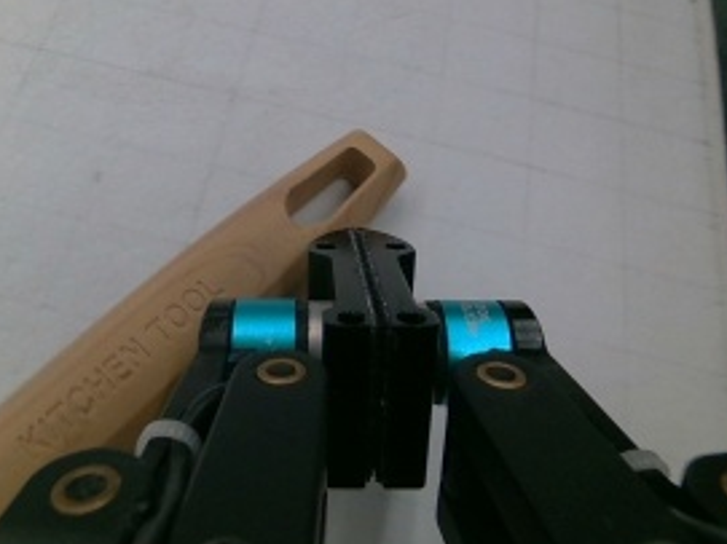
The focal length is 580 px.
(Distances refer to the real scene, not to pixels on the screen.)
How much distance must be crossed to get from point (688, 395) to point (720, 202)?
52mm

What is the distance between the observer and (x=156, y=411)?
9.6cm

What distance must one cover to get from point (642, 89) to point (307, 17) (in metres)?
0.09

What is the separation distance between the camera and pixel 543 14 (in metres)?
0.16

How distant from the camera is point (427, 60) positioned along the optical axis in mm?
150

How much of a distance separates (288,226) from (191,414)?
42mm

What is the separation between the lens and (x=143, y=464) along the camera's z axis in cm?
5.5

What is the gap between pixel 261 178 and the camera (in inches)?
5.08

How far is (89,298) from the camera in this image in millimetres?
112

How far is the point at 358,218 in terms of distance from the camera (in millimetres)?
109

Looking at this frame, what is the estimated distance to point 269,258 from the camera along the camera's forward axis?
0.10 metres

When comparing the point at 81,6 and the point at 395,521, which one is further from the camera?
the point at 81,6

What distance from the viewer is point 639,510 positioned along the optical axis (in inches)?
2.09

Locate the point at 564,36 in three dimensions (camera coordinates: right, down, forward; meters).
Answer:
(0.054, -0.064, 0.163)

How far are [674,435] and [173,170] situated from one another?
12.0 centimetres

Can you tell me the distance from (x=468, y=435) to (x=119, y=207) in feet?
0.29

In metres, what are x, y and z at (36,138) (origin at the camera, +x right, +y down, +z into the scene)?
(-0.073, -0.030, 0.121)

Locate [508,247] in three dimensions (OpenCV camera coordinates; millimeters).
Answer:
(32, -6, 135)

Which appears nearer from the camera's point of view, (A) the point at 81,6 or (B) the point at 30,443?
(B) the point at 30,443

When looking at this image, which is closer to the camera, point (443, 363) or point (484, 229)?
point (443, 363)

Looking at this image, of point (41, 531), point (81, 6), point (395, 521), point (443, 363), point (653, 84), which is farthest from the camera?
point (653, 84)

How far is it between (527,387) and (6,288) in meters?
0.10

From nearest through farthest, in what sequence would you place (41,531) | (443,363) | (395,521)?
(41,531), (443,363), (395,521)
